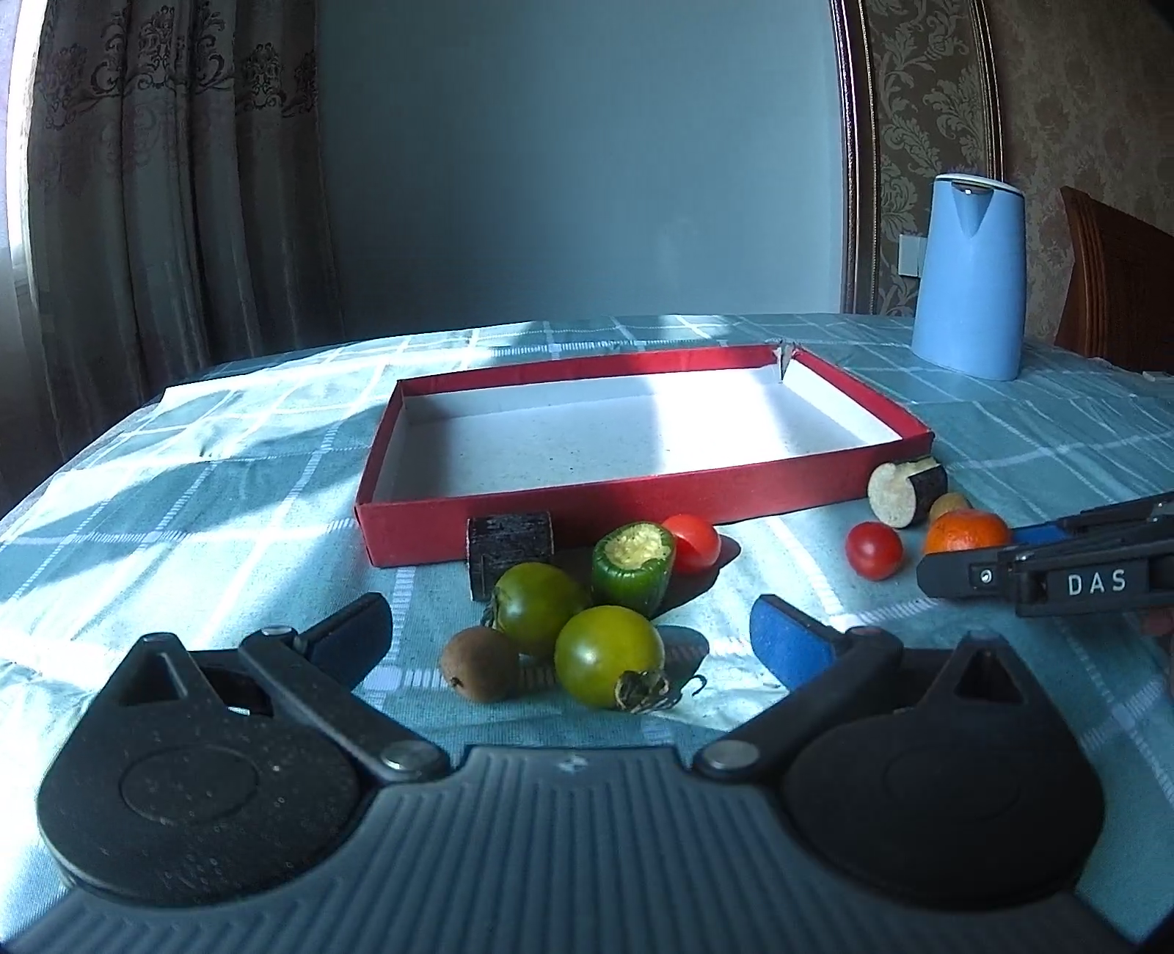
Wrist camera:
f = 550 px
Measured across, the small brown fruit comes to 26 mm.
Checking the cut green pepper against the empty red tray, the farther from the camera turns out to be the empty red tray.
